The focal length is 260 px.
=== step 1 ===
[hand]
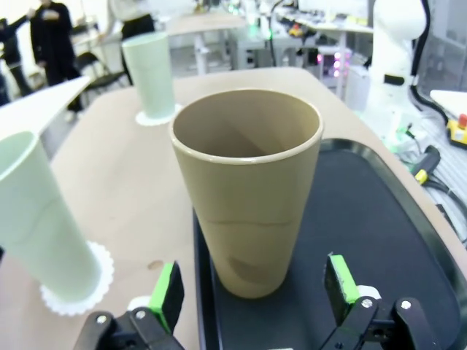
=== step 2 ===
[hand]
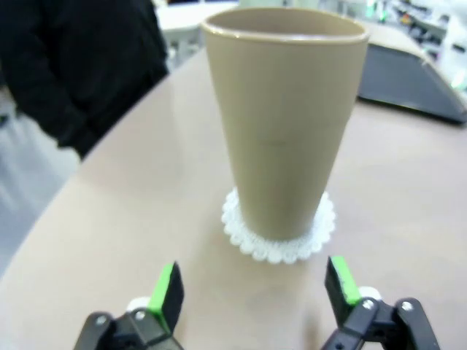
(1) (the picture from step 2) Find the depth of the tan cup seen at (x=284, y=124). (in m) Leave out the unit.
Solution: 0.119
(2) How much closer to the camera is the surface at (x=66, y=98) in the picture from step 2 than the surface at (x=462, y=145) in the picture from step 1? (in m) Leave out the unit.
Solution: 0.149
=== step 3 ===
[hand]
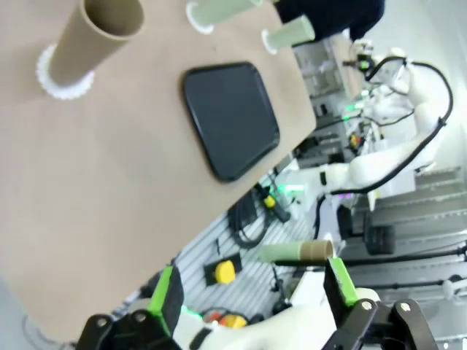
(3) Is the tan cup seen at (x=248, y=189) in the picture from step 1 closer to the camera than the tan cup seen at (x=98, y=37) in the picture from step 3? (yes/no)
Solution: yes
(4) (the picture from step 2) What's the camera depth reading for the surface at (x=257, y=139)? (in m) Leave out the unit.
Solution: 0.132
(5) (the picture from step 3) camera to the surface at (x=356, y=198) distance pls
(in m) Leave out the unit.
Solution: 3.874
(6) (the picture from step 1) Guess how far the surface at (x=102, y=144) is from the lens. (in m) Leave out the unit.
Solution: 0.453
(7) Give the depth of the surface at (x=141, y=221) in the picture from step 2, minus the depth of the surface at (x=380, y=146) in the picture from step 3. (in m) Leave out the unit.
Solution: -2.155
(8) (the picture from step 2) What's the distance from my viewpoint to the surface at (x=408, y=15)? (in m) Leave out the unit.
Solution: 1.678
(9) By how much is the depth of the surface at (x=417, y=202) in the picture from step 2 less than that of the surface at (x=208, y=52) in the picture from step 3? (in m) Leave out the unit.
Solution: 0.376
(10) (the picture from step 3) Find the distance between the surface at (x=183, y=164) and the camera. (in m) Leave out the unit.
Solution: 0.506
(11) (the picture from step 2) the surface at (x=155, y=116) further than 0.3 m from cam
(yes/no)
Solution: yes
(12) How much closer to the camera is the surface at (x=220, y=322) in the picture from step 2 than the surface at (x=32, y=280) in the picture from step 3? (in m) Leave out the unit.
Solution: 0.087
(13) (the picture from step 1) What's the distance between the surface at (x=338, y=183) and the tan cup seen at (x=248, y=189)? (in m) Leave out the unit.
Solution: 0.240
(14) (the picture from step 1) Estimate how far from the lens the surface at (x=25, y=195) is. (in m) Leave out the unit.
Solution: 0.143
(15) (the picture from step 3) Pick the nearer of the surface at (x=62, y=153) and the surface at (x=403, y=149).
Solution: surface at (x=62, y=153)
